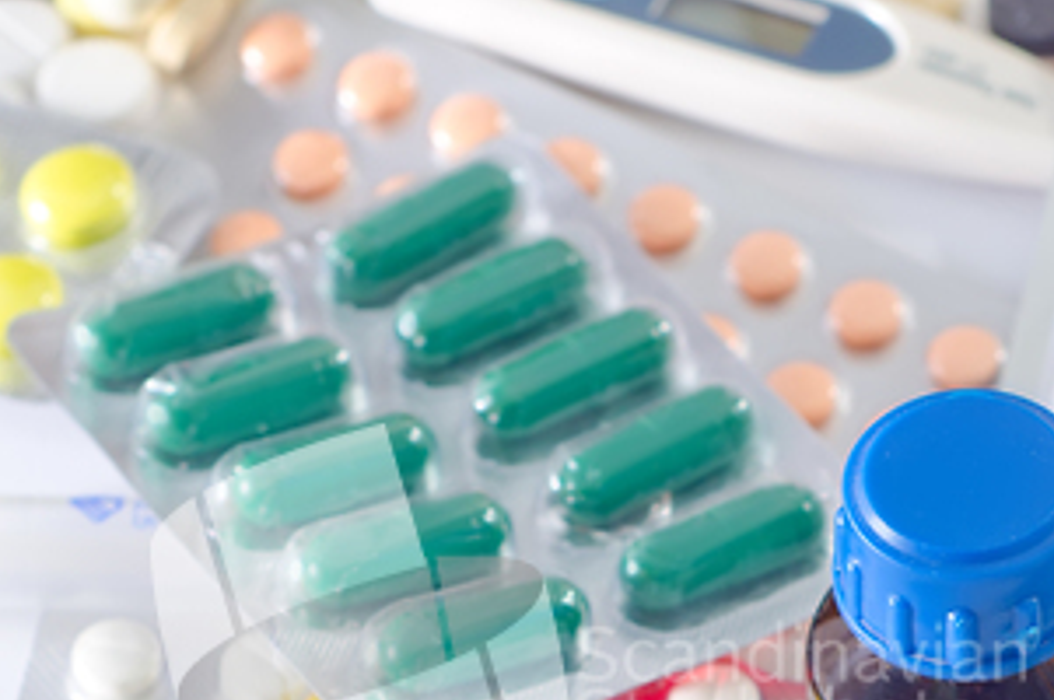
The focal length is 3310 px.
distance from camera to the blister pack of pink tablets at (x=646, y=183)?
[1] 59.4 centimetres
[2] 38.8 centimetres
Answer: 2
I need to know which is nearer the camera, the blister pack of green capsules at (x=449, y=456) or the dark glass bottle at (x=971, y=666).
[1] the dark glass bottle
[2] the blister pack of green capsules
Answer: 1
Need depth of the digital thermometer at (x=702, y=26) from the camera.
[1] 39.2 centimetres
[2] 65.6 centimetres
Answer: 1
